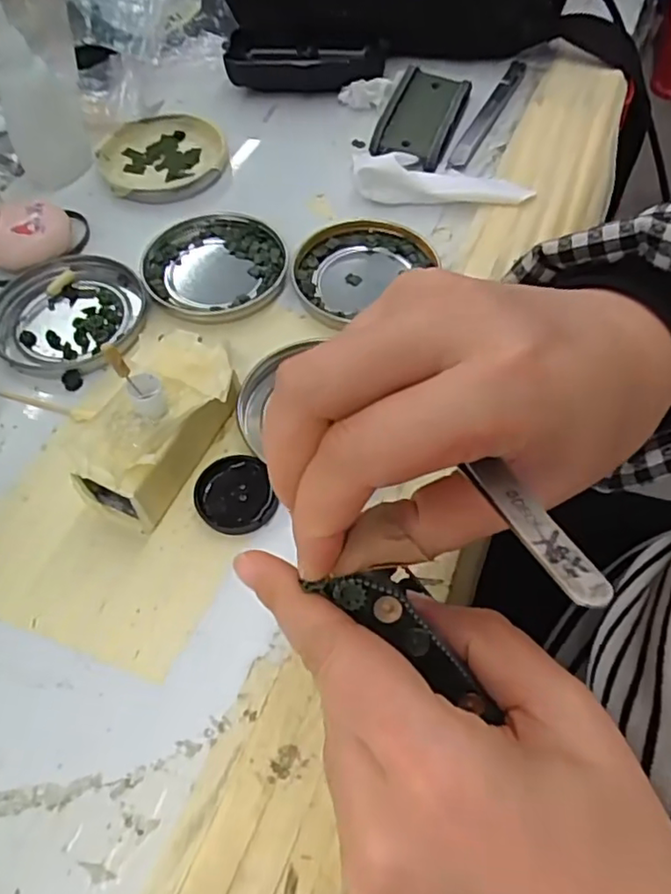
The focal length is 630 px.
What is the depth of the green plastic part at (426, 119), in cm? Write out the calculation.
Edge pixels: (465, 80), (424, 171)
Physical span ~ 6.5 cm
Span in pixels = sqrt((465 - 424)**2 + (171 - 80)**2) = 100 px
Depth = focal length * physical span / span in pixels = 630 * 6.5 / 100 = 41.0 cm
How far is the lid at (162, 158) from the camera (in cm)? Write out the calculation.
Edge pixels: (101, 173), (227, 145)
Physical span ~ 8.3 cm
Span in pixels = sqrt((227 - 101)**2 + (173 - 145)**2) = 129 px
Depth = focal length * physical span / span in pixels = 630 * 8.3 / 129 = 40.5 cm
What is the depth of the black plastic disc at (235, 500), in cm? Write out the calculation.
Edge pixels: (193, 500), (278, 500)
Physical span ~ 3.7 cm
Span in pixels = 278 - 193 = 85 px
Depth = focal length * physical span / span in pixels = 630 * 3.7 / 85 = 27.4 cm
